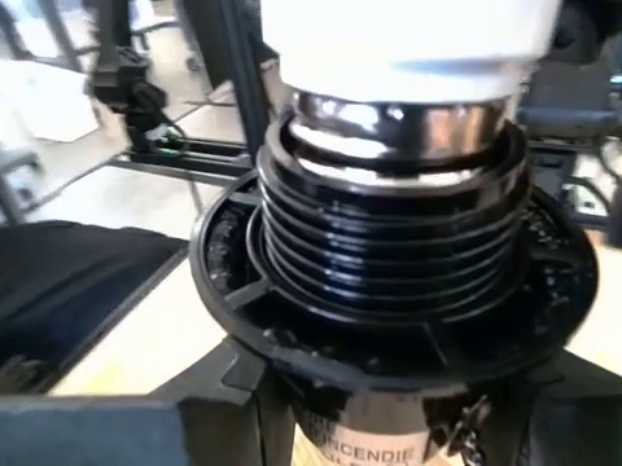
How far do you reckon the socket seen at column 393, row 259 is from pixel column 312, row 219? Approx. 0.5 in.
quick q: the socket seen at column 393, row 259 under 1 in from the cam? No.
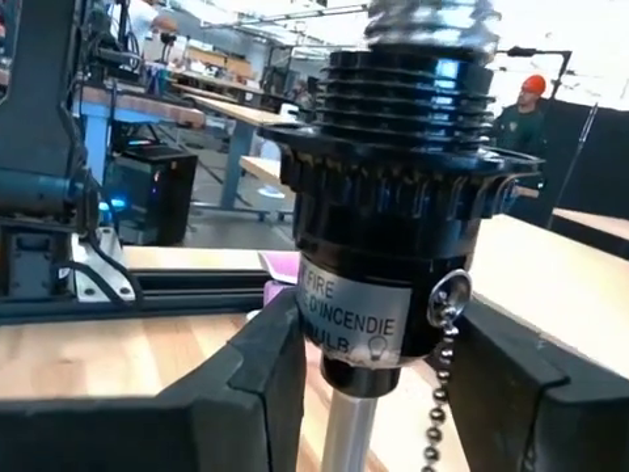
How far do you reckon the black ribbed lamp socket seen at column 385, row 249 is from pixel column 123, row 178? Approx. 84.4 in.
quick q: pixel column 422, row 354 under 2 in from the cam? No.
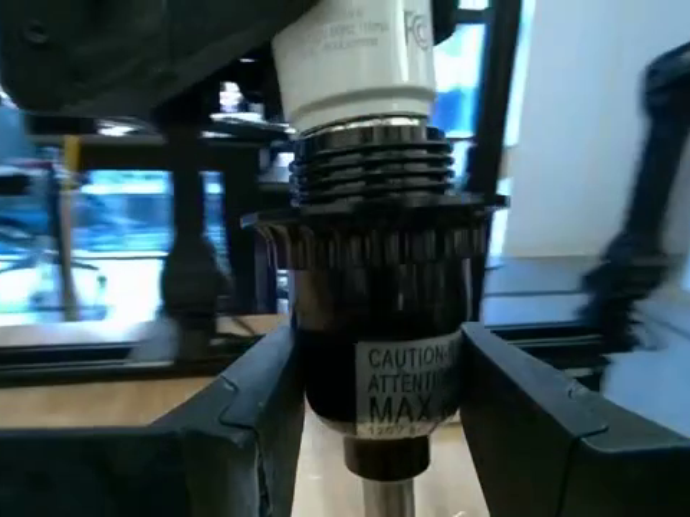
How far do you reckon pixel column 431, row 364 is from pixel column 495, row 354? Approx. 0.4 in.
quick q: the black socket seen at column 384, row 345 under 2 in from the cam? No.
